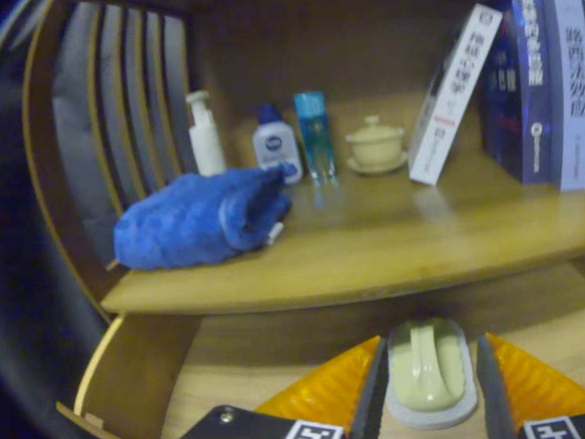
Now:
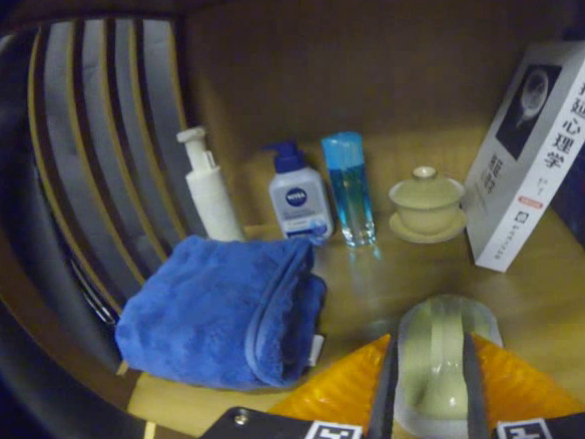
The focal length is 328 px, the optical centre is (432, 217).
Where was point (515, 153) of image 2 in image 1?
[435, 94]
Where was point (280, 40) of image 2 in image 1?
[265, 35]
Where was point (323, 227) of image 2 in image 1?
[293, 168]
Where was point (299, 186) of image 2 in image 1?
[276, 135]
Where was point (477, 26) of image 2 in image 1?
[411, 16]
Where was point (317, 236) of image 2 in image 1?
[289, 175]
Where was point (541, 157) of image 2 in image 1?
[446, 86]
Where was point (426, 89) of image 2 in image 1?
[374, 65]
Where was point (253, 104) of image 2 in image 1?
[244, 83]
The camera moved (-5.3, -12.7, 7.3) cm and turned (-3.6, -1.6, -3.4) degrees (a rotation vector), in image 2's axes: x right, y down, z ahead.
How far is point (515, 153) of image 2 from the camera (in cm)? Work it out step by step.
Match in image 1: (435, 94)
Lens distortion: too large to triangulate
Depth ≈ 29.3 cm
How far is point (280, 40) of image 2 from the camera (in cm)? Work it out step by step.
Match in image 1: (265, 35)
Lens distortion: too large to triangulate
Depth ≈ 29.1 cm
